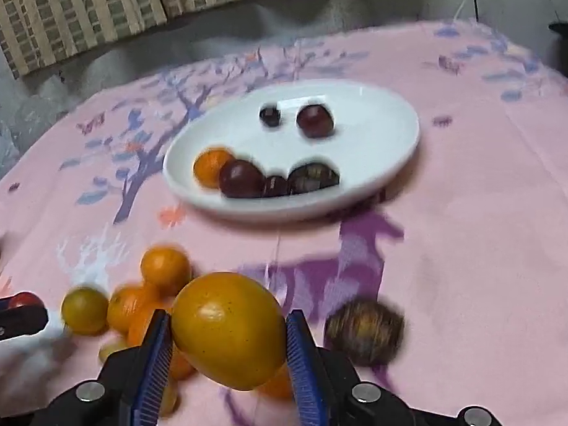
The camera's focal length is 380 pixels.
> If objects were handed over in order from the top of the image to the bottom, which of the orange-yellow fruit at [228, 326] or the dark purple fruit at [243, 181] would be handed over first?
the dark purple fruit
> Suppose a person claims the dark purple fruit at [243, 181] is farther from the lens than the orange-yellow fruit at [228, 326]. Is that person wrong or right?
right
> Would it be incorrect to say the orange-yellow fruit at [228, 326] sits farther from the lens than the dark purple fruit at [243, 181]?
yes
